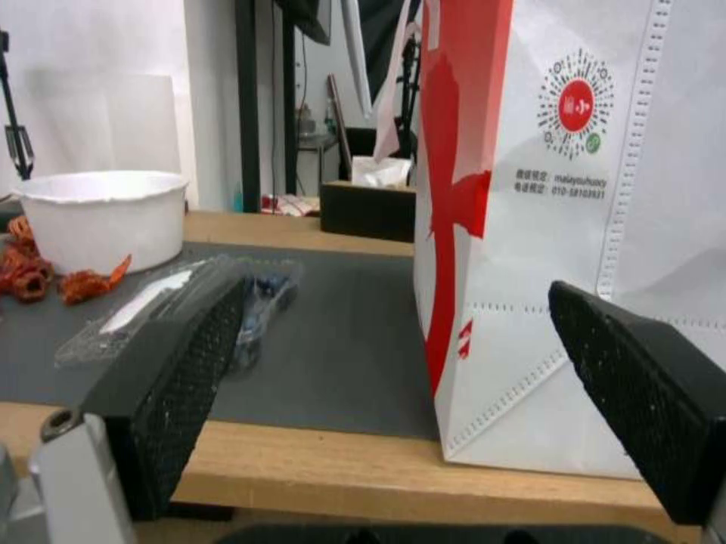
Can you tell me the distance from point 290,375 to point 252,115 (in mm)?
782

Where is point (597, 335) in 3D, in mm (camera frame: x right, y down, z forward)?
(63, 12, 98)

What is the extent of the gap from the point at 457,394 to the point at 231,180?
1.002m

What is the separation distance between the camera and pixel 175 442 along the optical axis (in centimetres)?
8.3

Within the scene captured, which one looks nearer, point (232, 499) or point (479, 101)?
point (479, 101)

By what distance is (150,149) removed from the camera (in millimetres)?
839

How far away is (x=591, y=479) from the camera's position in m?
0.257

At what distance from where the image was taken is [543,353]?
229 mm

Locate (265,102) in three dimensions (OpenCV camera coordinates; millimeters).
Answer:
(-324, -428, 1204)

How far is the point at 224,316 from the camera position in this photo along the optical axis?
10.7cm

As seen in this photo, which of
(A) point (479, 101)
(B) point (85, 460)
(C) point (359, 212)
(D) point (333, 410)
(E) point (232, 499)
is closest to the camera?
(B) point (85, 460)

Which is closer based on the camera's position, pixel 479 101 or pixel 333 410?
pixel 479 101

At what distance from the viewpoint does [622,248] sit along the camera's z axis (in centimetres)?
20.4

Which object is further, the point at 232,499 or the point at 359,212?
the point at 359,212

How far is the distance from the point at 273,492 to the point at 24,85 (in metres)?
1.047

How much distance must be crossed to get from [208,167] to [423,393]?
2.695 ft

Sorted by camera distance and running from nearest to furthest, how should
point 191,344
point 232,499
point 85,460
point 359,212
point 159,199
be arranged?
point 85,460
point 191,344
point 232,499
point 159,199
point 359,212

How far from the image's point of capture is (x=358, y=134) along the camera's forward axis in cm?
285.8

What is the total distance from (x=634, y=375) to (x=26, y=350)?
1.603ft

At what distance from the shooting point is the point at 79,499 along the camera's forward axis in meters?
0.060

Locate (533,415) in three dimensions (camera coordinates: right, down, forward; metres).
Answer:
(0.112, 0.069, 0.241)

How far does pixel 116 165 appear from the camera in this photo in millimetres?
879

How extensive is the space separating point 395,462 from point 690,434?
0.221m
